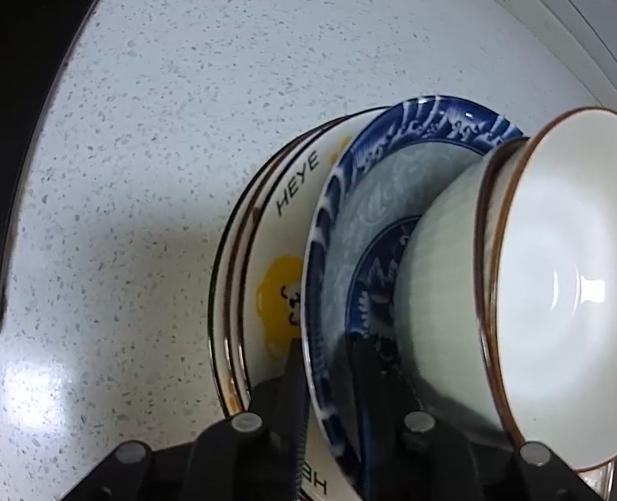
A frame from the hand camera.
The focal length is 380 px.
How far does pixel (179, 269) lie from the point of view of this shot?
172mm

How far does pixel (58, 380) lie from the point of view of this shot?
133mm

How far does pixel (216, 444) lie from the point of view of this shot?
68mm

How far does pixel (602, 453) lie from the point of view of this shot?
89mm

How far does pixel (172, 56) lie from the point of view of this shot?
191mm

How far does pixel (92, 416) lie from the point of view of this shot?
136mm

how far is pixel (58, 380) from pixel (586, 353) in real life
222mm

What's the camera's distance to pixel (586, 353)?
119mm

